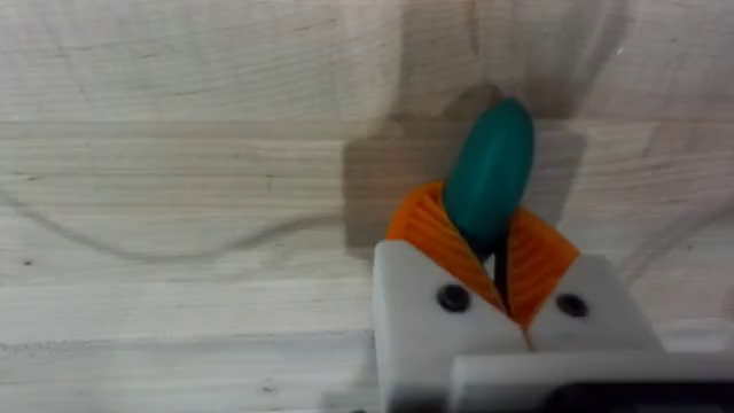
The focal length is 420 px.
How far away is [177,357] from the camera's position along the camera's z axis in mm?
230

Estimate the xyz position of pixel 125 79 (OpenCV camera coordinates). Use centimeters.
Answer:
(-9.2, -5.1, 16.2)

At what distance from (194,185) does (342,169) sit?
6.5 cm

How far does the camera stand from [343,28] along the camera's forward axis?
0.514 ft

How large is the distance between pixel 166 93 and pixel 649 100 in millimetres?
198

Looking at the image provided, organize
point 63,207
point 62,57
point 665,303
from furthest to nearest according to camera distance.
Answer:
point 665,303
point 63,207
point 62,57

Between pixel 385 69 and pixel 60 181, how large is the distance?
0.481ft

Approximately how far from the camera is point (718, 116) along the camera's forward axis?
0.590 ft

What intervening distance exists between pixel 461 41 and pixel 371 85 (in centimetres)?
3.8

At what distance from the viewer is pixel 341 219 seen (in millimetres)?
195

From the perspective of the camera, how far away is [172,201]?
0.186 meters

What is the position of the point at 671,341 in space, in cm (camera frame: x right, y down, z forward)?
(17.8, 7.6, 24.2)

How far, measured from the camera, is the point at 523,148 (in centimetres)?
16.1

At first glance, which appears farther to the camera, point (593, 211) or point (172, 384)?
point (172, 384)

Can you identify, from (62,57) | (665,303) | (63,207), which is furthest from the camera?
(665,303)

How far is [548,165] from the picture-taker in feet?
0.612

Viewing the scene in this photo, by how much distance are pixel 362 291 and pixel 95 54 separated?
15.4 cm

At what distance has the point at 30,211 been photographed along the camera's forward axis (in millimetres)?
185

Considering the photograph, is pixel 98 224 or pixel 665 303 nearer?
pixel 98 224

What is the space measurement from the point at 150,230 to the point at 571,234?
200mm

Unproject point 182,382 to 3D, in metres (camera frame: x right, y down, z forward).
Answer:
(-0.104, 0.098, 0.239)

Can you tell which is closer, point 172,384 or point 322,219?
point 322,219

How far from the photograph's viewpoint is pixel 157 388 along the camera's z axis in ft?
0.790
